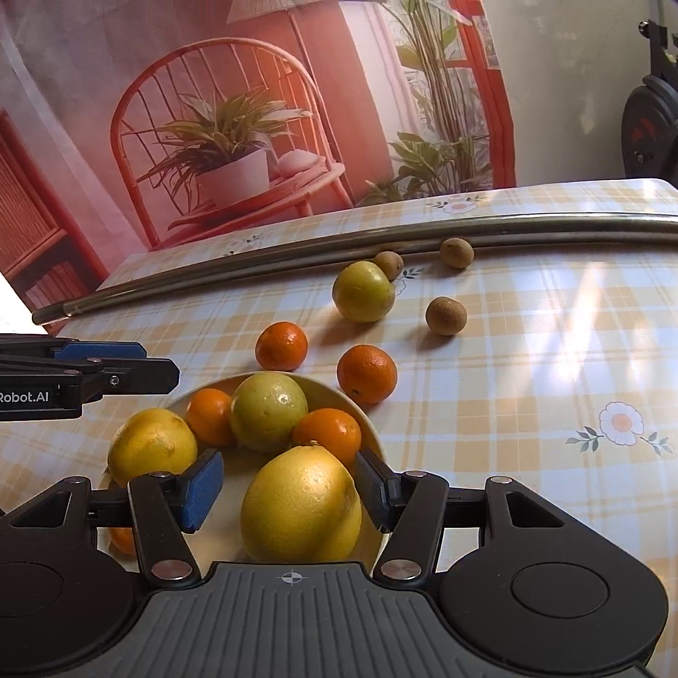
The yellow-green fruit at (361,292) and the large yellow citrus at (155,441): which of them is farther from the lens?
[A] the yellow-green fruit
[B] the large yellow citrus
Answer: A
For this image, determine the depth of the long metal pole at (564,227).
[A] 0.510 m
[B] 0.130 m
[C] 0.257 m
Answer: C
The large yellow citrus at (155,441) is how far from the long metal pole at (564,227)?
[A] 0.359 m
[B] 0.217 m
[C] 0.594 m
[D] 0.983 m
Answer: A
